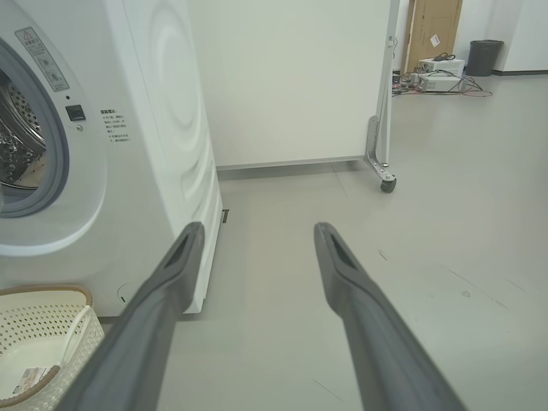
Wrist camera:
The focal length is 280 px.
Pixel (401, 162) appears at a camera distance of 1296 mm.
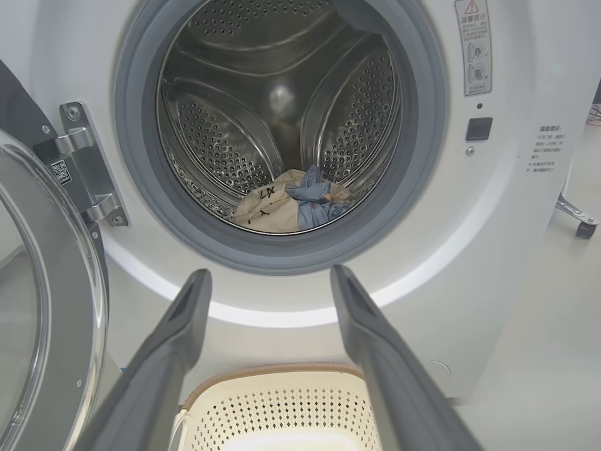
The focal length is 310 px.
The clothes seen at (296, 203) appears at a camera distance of 489 mm.
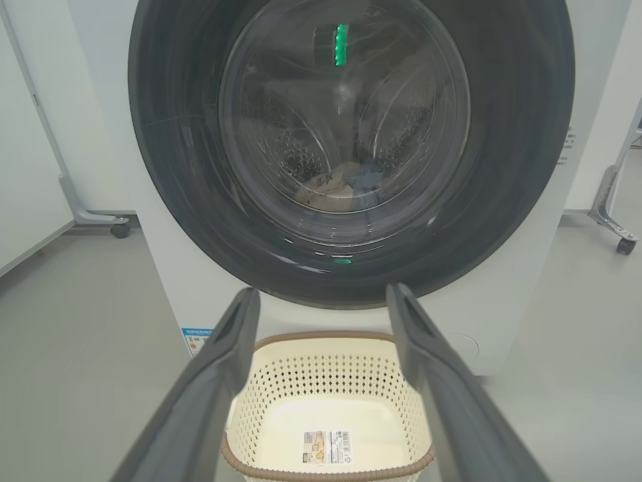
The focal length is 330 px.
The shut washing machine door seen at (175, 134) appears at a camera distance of 395 mm.
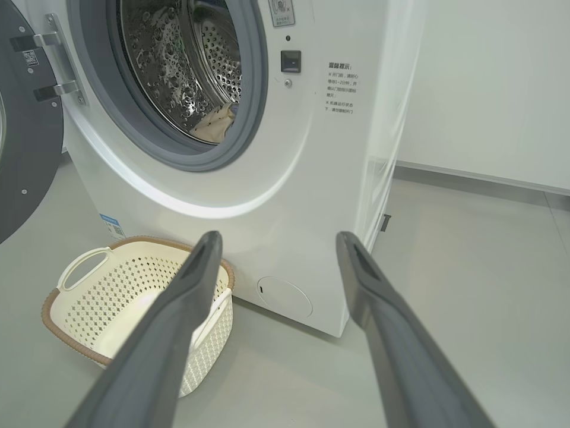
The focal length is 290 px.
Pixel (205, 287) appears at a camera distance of 88 mm.
